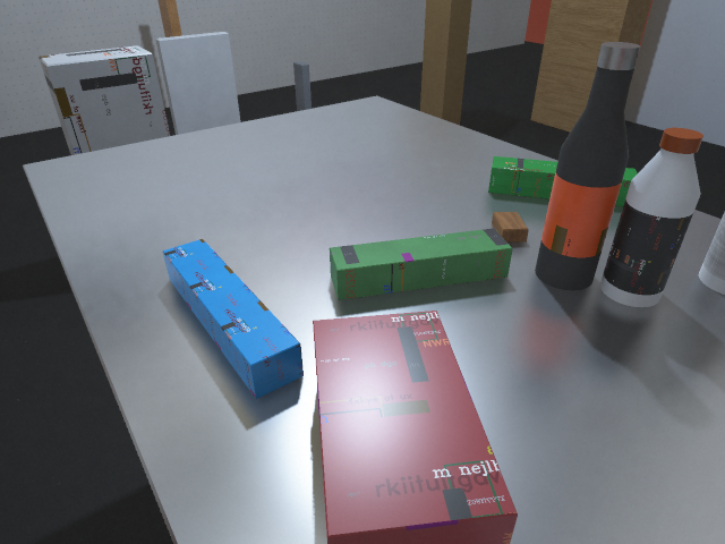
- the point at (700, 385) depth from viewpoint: 16.6 inches
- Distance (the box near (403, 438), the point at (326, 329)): 4.4 inches
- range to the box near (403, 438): 11.8 inches
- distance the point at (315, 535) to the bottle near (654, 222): 15.1 inches
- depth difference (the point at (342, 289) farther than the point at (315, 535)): 7.7 inches
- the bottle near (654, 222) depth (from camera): 18.2 inches
